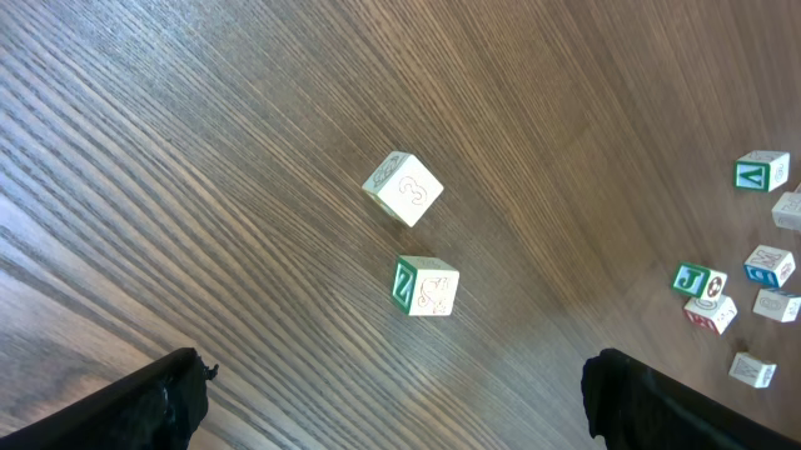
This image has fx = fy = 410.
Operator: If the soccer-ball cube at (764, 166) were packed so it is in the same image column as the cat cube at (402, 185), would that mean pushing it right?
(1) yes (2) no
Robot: 2
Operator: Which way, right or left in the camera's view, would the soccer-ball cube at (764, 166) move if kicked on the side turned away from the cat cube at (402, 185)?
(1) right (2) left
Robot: 2
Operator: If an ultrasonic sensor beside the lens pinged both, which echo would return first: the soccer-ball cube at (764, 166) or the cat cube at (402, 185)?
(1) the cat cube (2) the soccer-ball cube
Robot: 1
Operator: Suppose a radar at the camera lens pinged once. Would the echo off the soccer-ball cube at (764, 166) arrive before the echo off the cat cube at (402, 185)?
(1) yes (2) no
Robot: 2
